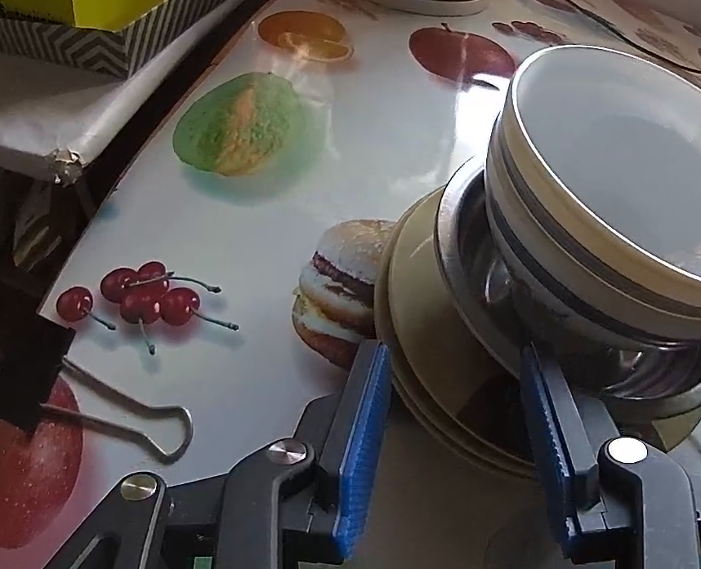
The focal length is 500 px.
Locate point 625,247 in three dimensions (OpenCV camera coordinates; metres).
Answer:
(0.062, -0.008, 0.102)

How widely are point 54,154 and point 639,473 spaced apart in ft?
1.003

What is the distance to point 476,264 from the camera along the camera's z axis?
0.524ft

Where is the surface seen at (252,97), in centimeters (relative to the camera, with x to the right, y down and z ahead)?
(-6.3, -11.0, 28.6)

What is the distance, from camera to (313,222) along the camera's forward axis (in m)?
0.240

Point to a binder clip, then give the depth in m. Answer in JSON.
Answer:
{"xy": [46, 392], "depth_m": 0.179}

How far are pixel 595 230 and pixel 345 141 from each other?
7.48 inches

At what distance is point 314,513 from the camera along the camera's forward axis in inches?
2.94

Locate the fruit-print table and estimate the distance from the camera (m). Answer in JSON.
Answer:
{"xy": [258, 244], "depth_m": 0.231}

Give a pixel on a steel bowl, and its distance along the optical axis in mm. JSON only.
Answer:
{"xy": [454, 237], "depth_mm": 163}

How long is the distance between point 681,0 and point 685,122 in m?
0.539

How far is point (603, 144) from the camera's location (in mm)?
160

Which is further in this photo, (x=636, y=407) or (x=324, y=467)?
(x=636, y=407)

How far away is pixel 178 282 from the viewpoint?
0.708ft

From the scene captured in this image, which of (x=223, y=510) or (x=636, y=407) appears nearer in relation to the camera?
(x=223, y=510)

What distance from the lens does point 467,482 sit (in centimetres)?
17.8

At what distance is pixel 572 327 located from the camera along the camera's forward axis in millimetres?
137

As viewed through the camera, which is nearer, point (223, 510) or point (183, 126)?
point (223, 510)

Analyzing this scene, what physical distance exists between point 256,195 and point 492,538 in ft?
0.616

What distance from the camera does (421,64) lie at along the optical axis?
0.326 m
